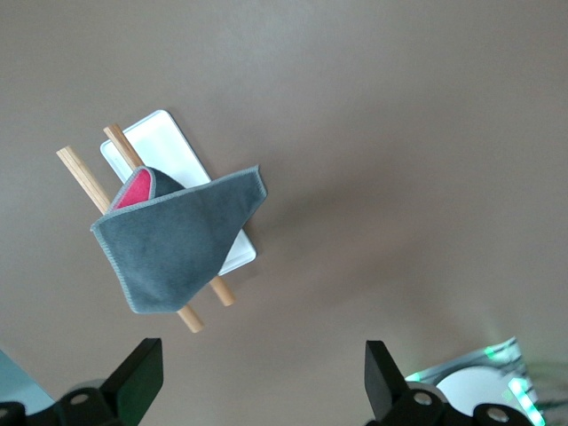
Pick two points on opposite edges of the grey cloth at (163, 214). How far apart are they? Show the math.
Real size: about 13.9 cm
Edge pixels: (125, 184), (224, 261)
Apparent size = sqrt((224 - 125)^2 + (261 - 184)^2) = 125 px
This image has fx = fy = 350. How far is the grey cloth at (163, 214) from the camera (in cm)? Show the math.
Distance = focal length * real size / apparent size = 350 * 13.9 / 125 = 38.9 cm
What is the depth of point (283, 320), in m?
0.559
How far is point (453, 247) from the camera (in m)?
0.515
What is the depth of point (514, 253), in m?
0.519
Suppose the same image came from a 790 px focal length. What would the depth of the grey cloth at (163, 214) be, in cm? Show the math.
Distance = focal length * real size / apparent size = 790 * 13.9 / 125 = 87.8 cm
